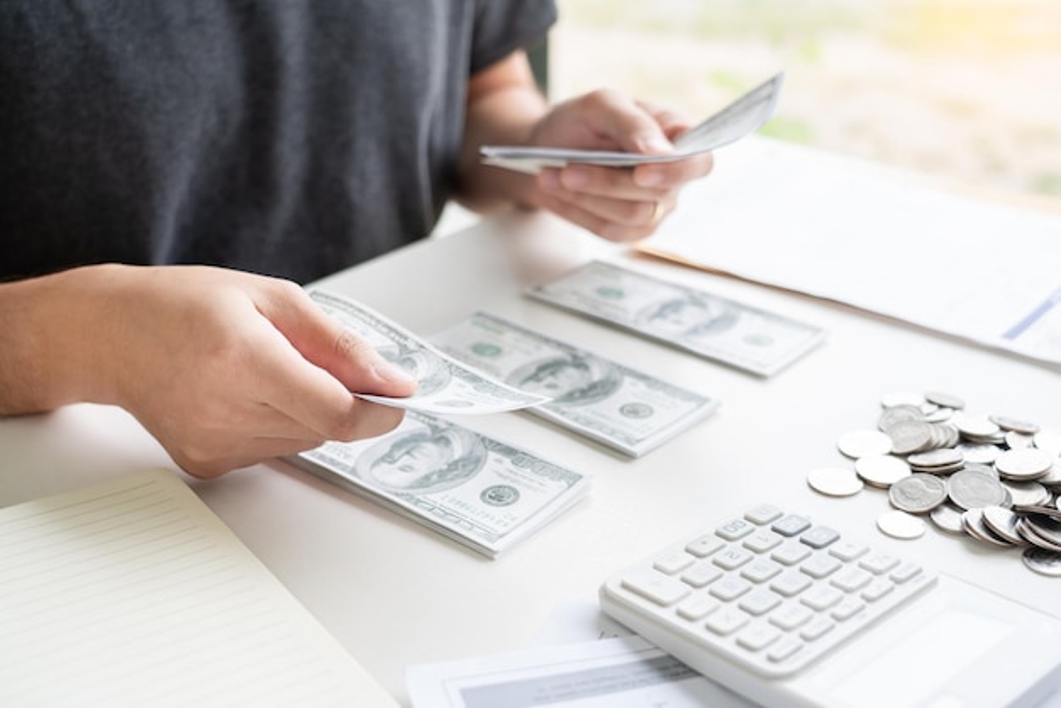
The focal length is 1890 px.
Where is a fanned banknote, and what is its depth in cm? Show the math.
Position in the image: (683, 144)
Opposite edges: (483, 161), (775, 107)
Size in the image = sqrt((775 - 483)^2 + (161 - 107)^2) = 297 px
True size ≈ 14.3 cm
Depth = focal length * true size / size in the image = 1890 * 14.3 / 297 = 91.0 cm
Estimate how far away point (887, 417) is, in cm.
79.4
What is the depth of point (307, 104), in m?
1.024
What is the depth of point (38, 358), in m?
0.779
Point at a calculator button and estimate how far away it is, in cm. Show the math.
Position in the image: (656, 586)
Opposite edges: (622, 580), (687, 593)
Size in the image = sqrt((687 - 622)^2 + (593 - 580)^2) = 66 px
True size ≈ 2.4 cm
Depth = focal length * true size / size in the image = 1890 * 2.4 / 66 = 68.7 cm
